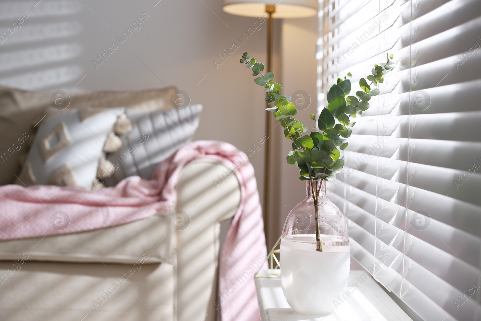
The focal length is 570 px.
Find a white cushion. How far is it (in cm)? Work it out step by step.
Location: (68, 149)
Endpoints: (18, 183), (121, 107)
Size in the image = sqrt((121 - 18)^2 + (183 - 107)^2) = 128 px
Physical size: about 48.1 cm
Depth = focal length * physical size / size in the image = 570 * 48.1 / 128 = 214.2 cm
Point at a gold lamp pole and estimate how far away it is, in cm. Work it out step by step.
Location: (268, 125)
Endpoints: (266, 239), (270, 6)
Size in the image = sqrt((270 - 266)^2 + (239 - 6)^2) = 233 px
Physical size: about 101.8 cm
Depth = focal length * physical size / size in the image = 570 * 101.8 / 233 = 249.0 cm
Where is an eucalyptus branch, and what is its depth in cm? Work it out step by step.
Location: (330, 133)
Endpoints: (317, 250), (338, 78)
Size in the image = sqrt((338 - 317)^2 + (250 - 78)^2) = 173 px
Physical size: about 32.6 cm
Depth = focal length * physical size / size in the image = 570 * 32.6 / 173 = 107.4 cm
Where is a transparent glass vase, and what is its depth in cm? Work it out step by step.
Location: (314, 256)
Endpoints: (312, 313), (317, 180)
Size in the image = sqrt((317 - 312)^2 + (313 - 180)^2) = 133 px
Physical size: about 24.9 cm
Depth = focal length * physical size / size in the image = 570 * 24.9 / 133 = 106.7 cm
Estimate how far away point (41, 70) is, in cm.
281.5
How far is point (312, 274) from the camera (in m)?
1.040
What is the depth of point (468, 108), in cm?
94.4
